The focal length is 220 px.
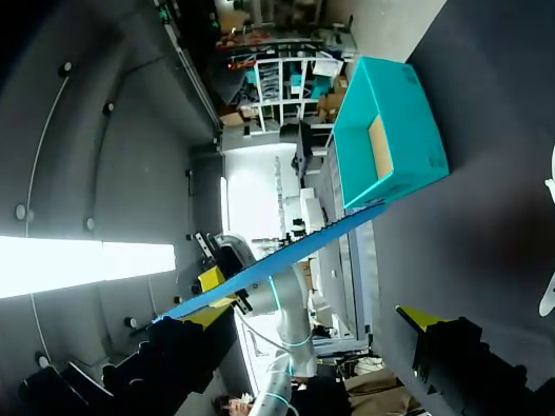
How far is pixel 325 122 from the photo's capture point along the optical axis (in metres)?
3.872

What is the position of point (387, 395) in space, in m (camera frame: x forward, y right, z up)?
(0.822, 0.589, -1.093)

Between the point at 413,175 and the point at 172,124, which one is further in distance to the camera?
the point at 172,124

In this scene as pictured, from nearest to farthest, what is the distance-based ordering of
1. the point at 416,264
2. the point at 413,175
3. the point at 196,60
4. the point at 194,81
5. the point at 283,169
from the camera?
the point at 413,175
the point at 416,264
the point at 196,60
the point at 194,81
the point at 283,169

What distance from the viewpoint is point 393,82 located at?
1.236 ft

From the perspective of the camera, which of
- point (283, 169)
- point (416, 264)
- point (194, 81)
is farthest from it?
point (283, 169)

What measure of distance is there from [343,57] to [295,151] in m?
2.436

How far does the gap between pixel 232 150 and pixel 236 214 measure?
1.499 meters

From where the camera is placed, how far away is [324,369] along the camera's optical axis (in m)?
1.848

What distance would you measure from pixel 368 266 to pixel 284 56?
3064 mm

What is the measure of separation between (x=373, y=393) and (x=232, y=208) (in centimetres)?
436.3

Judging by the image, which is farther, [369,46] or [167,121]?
[167,121]

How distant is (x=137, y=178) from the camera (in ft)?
9.956

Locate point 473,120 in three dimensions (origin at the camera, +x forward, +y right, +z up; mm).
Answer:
(247, 323, 165)

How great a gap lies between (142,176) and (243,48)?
2481mm

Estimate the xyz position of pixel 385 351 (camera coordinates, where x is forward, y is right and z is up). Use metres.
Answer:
(0.672, 0.416, -0.575)

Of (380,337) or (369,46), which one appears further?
(369,46)

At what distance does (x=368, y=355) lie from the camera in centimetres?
175.6

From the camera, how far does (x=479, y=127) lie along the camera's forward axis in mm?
236

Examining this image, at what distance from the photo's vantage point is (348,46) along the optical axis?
2.385m

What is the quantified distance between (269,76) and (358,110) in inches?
118.96

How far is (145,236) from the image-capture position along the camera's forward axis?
10.356 feet

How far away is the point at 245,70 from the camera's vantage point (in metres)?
2.803
